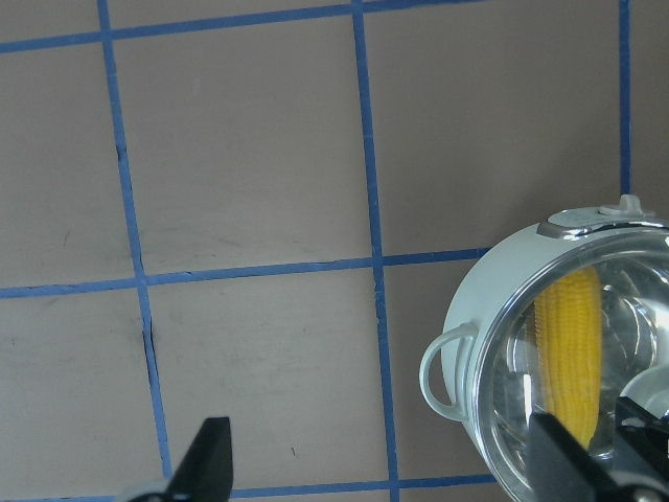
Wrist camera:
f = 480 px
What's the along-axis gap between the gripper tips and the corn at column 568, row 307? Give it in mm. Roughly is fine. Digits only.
222
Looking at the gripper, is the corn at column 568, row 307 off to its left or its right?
right
